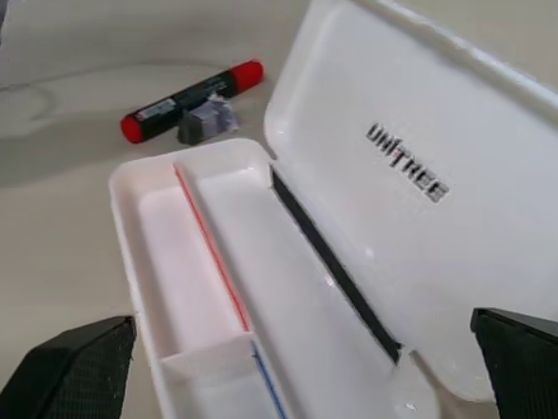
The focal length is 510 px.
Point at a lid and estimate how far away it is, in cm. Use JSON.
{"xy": [463, 189], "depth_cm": 16.9}
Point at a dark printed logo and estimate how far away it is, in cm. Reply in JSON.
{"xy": [403, 161], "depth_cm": 19.4}
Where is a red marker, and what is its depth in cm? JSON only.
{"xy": [150, 121], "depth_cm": 31.3}
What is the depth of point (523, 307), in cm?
14.7
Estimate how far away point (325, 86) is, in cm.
24.1
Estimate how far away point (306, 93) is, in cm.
25.4
